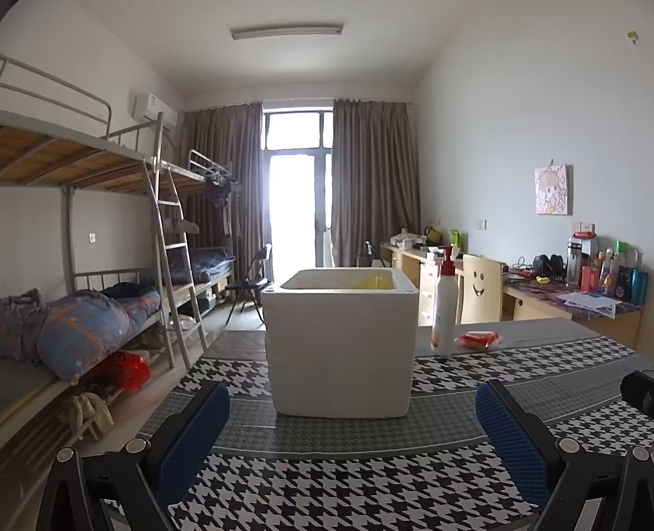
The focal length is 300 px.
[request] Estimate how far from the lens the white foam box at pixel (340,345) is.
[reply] approximately 31 centimeters
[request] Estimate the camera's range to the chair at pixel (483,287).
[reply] approximately 125 centimeters
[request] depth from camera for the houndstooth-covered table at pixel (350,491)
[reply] approximately 21 centimeters
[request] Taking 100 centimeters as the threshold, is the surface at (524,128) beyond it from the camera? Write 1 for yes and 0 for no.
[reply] 1
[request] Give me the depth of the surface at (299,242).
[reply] approximately 406 centimeters
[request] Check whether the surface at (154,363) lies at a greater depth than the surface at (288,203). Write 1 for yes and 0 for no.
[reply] 0
